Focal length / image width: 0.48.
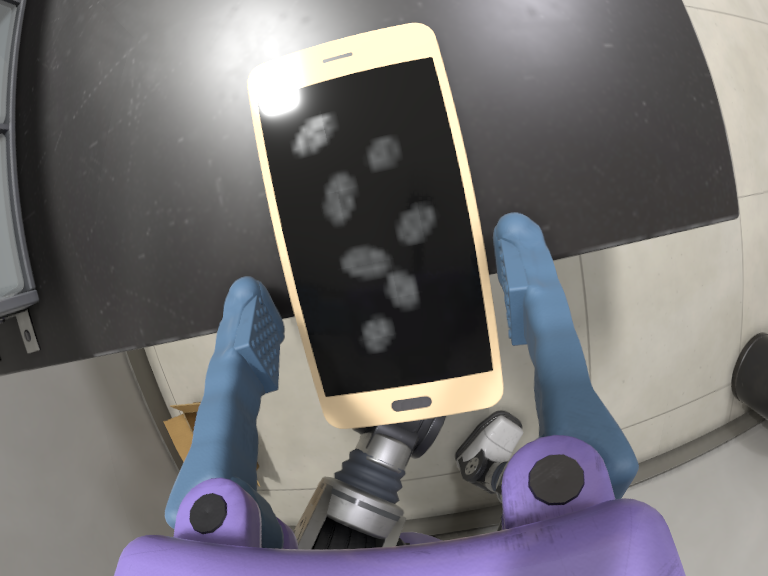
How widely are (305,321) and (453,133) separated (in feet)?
0.299

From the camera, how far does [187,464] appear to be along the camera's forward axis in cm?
7.2

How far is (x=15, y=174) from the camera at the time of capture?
0.146 meters

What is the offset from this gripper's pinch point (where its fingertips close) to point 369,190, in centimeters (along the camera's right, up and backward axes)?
(-0.4, 3.2, 0.4)

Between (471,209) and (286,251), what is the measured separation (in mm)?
71

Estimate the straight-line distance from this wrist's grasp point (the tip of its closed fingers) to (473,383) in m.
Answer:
0.056

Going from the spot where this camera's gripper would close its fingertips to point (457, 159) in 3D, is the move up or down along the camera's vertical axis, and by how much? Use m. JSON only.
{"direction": "up", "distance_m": 0.043}

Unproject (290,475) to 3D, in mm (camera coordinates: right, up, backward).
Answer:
(-283, -568, -1001)

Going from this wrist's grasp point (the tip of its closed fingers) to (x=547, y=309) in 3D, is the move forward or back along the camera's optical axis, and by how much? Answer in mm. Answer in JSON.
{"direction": "back", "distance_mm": 50}

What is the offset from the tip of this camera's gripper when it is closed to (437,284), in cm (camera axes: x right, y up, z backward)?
(2.1, -0.2, -0.1)

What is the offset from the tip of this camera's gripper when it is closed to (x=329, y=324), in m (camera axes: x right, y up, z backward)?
(-0.020, -0.018, -0.008)

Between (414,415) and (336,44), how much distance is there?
0.502ft

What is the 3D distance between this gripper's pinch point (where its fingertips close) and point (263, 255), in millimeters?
49

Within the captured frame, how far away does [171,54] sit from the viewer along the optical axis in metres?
0.130

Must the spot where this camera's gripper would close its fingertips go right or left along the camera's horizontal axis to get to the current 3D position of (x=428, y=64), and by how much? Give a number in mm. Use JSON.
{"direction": "right", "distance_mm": 18}

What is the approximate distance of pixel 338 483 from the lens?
0.444 meters

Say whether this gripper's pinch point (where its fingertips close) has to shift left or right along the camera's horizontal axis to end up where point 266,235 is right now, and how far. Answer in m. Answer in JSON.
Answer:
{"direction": "left", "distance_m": 0.046}

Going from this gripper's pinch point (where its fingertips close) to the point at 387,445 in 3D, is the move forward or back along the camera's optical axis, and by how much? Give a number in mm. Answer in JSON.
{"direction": "forward", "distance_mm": 345}

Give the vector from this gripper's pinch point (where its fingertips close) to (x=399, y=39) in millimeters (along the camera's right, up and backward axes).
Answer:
(7, 91, 17)

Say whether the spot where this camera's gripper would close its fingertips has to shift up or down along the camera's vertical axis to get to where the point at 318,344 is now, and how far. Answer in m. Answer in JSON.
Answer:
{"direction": "down", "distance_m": 0.026}
